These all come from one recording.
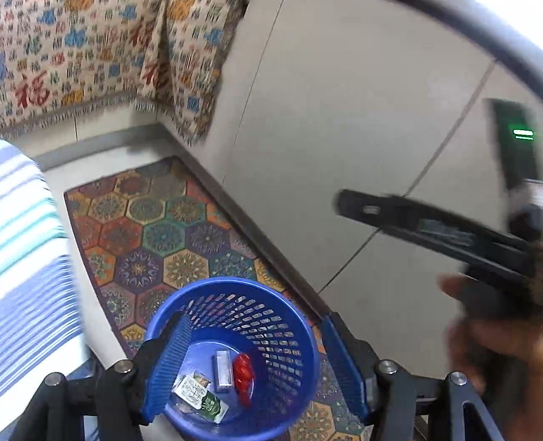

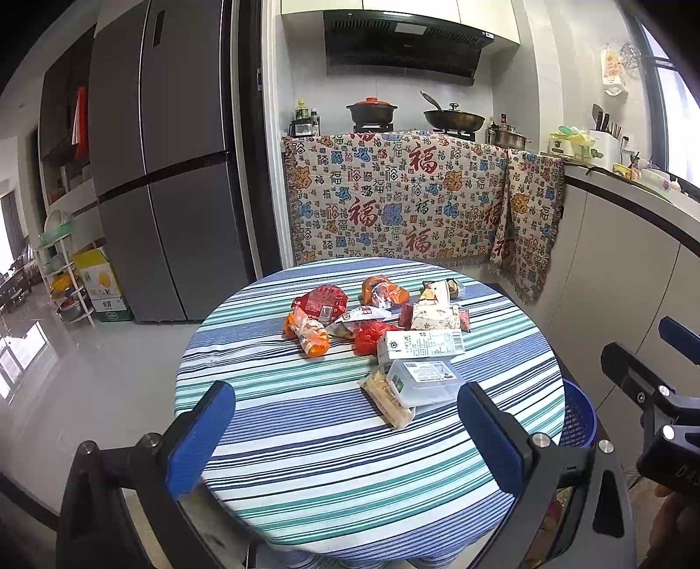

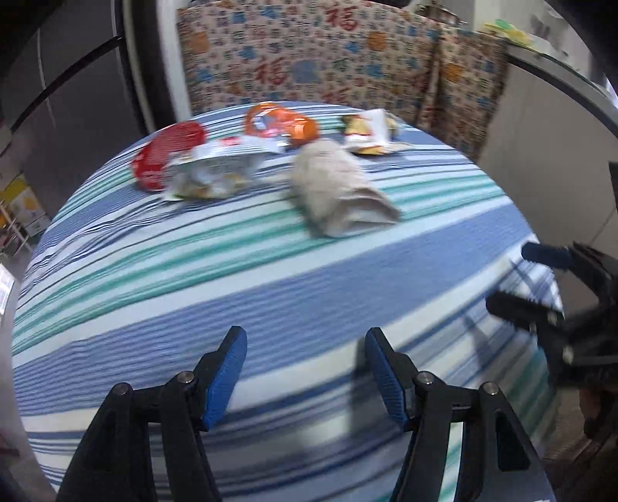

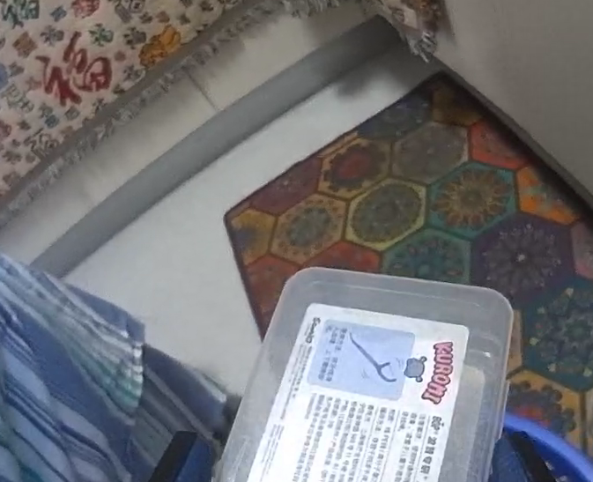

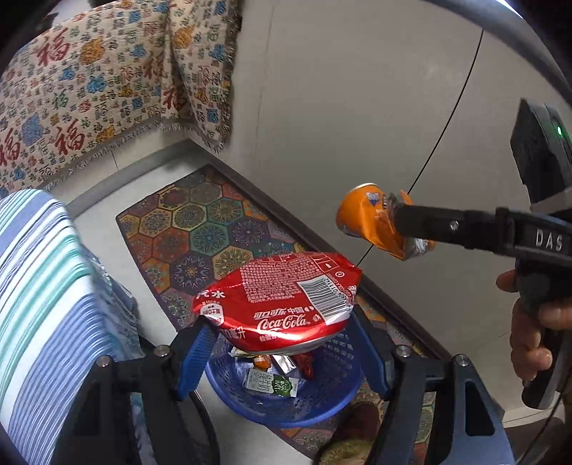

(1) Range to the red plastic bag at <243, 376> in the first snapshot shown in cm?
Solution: ~45.0 centimetres
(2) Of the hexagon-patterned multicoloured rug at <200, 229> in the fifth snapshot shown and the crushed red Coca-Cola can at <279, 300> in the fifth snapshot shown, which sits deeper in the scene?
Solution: The hexagon-patterned multicoloured rug
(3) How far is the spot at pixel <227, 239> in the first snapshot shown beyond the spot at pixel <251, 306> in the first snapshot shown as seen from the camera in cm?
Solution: ~33.5 centimetres
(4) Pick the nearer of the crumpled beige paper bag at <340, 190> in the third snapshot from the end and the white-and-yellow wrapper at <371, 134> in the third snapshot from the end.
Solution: The crumpled beige paper bag
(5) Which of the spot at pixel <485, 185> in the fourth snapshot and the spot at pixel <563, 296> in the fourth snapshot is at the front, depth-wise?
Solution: The spot at pixel <563, 296> in the fourth snapshot
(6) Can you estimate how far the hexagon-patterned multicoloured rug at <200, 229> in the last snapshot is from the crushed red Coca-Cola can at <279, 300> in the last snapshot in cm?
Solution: ~65.2 centimetres
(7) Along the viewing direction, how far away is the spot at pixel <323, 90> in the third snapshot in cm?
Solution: ~69.7 centimetres
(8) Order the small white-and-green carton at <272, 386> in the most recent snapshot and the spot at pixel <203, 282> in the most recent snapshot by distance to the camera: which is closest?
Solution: The small white-and-green carton at <272, 386> in the most recent snapshot
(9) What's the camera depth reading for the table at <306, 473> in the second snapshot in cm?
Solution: ~24.3 centimetres
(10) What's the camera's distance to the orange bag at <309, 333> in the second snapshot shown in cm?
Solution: ~39.9 centimetres
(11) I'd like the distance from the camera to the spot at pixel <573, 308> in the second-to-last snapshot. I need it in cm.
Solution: ~56.7 centimetres
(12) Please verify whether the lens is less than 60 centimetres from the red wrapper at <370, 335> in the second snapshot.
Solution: Yes
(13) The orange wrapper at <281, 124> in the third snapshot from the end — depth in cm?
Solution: ~23.0 centimetres
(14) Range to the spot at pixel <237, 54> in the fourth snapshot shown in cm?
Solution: ~93.7 centimetres
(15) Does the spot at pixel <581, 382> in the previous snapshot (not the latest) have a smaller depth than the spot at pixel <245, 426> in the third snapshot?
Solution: No
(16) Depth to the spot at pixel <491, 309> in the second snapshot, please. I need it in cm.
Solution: ~49.1 centimetres
